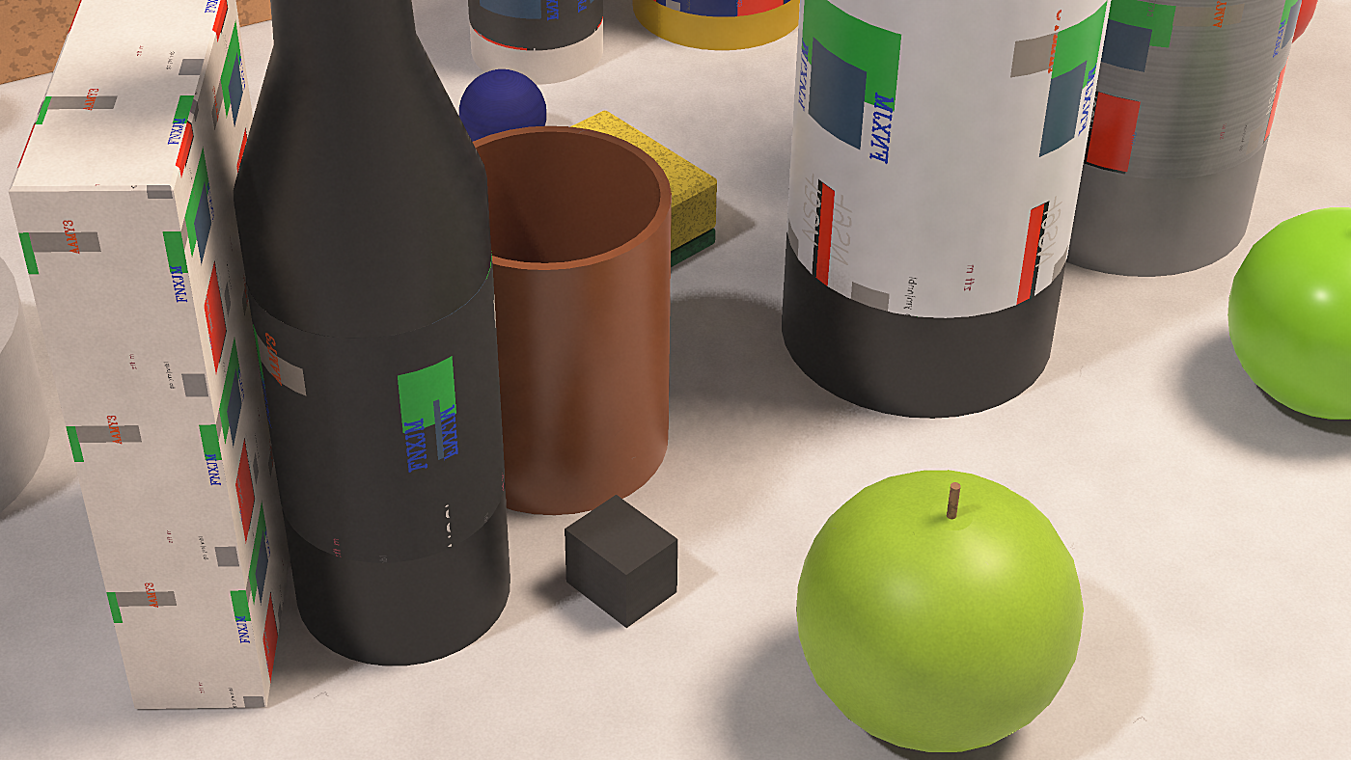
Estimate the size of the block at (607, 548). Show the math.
Actual size ≈ 3.4 cm
Edges: (573, 522), (669, 597)
Apparent size = √((669 − 573)² + (597 − 522)²) = 122 px
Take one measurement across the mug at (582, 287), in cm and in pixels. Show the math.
Actual size ≈ 11.0 cm
Edges: (568, 127), (602, 502)
Apparent size = √((602 − 568)² + (502 − 127)²) = 377 px
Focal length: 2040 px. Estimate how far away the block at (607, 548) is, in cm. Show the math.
Depth = focal length × actual size ÷ apparent size = 2040 × 3.4 ÷ 122 = 56.9 cm
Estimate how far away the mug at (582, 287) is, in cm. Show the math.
Depth = focal length × actual size ÷ apparent size = 2040 × 11.0 ÷ 377 = 59.5 cm
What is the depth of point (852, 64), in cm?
56.5
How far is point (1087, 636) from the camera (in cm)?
56.5
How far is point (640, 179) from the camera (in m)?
0.585
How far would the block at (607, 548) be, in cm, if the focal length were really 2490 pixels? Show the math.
Depth = focal length × actual size ÷ apparent size = 2490 × 3.4 ÷ 122 = 69.4 cm
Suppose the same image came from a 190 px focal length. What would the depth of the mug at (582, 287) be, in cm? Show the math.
Depth = focal length × actual size ÷ apparent size = 190 × 11.0 ÷ 377 = 5.5 cm
